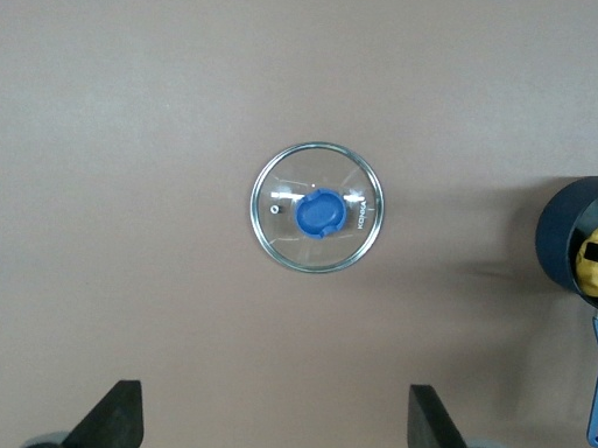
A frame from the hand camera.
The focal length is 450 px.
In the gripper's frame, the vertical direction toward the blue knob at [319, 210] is up.
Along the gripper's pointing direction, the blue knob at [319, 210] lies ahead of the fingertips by 39.3 centimetres.
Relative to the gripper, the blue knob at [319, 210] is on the right.
